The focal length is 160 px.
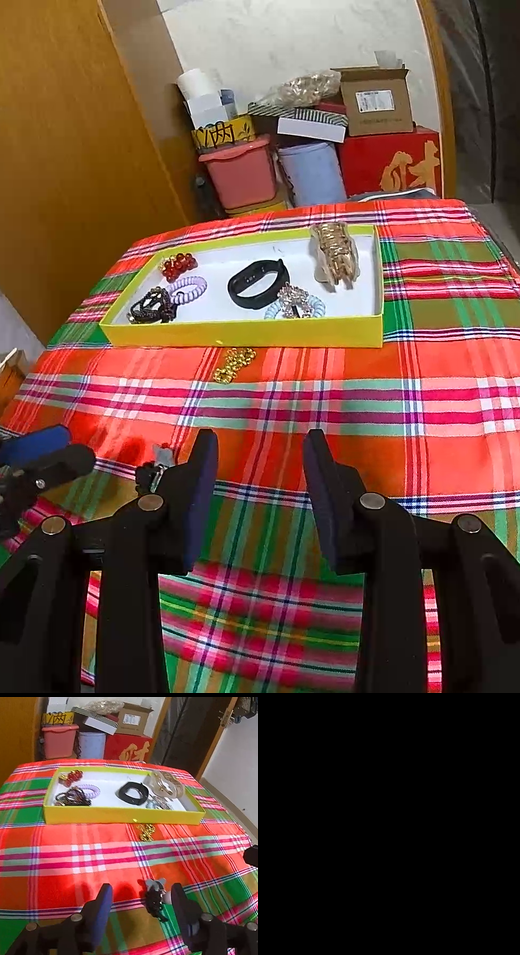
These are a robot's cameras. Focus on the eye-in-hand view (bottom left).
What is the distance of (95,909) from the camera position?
0.081m

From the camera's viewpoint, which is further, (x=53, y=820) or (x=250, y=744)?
(x=250, y=744)

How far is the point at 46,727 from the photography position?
0.695 m

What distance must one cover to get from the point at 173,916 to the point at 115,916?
66 millimetres

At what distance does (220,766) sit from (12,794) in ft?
7.035

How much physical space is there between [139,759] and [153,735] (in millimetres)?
306

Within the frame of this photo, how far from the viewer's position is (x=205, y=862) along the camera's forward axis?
0.744ft

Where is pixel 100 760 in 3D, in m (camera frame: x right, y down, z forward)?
(-0.088, -0.196, 0.440)

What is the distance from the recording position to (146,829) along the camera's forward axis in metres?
0.254

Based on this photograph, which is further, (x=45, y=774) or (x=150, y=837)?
(x=45, y=774)

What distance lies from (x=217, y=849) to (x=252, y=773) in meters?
1.742

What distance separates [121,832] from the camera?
0.236m

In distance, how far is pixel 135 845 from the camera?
223 millimetres

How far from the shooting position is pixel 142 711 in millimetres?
953

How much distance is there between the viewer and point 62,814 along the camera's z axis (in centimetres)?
21.2

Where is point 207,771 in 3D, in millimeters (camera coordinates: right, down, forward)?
(1060, -789, 1927)

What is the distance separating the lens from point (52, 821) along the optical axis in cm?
21.6

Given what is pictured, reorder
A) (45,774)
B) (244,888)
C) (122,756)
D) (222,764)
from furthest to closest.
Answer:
(222,764) → (122,756) → (45,774) → (244,888)

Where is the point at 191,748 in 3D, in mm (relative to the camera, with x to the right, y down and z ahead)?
(833, -1101, 1884)

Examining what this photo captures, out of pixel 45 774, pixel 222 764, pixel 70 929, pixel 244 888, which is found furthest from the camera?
pixel 222 764

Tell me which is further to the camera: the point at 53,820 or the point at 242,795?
the point at 242,795

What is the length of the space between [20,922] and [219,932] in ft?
0.574

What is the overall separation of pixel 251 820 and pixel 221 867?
1.744 metres
